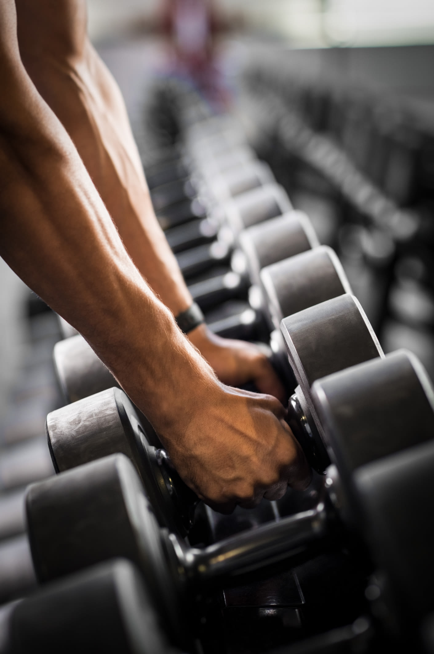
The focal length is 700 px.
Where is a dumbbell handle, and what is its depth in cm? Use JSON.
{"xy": [253, 547], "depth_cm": 61.7}
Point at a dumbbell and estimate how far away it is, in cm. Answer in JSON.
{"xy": [142, 445], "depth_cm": 67.1}
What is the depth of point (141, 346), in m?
0.631
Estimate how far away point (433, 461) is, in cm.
50.5
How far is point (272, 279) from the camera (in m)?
0.784
